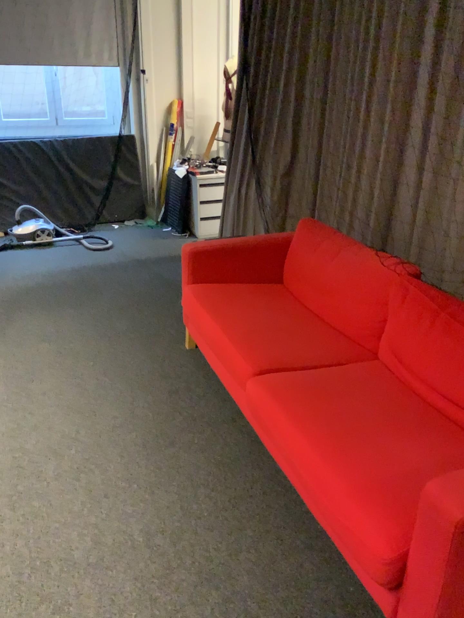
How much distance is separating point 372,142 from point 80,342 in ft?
6.67

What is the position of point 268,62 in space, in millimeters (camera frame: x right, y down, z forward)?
(260, -1674, 3566)

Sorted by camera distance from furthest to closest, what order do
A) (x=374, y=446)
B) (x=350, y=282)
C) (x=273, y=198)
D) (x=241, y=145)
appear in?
(x=241, y=145)
(x=273, y=198)
(x=350, y=282)
(x=374, y=446)

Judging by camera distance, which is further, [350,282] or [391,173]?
[391,173]

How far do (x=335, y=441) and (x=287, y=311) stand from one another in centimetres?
103

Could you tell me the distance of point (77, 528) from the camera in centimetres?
179

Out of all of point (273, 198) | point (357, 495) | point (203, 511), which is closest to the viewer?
point (357, 495)

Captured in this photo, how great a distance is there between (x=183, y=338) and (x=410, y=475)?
1835 millimetres

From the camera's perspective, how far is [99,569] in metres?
1.65

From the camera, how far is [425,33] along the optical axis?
2.35 metres

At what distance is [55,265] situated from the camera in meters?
4.30

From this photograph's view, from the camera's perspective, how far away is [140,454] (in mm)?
2162

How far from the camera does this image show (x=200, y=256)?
2740 millimetres

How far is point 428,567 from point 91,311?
272cm

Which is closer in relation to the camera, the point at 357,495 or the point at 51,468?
the point at 357,495

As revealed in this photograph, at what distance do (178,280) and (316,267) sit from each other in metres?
1.46

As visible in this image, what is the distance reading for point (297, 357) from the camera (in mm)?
2121

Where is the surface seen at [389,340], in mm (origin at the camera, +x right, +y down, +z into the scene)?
(666, 161, 2152)

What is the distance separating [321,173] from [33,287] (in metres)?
2.26

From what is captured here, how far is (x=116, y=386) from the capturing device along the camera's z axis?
2.62 meters

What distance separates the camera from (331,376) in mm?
2002

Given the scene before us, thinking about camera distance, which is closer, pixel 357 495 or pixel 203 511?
pixel 357 495

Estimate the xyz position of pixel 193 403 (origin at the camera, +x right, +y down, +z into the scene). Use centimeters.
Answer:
(-18, 49, 250)
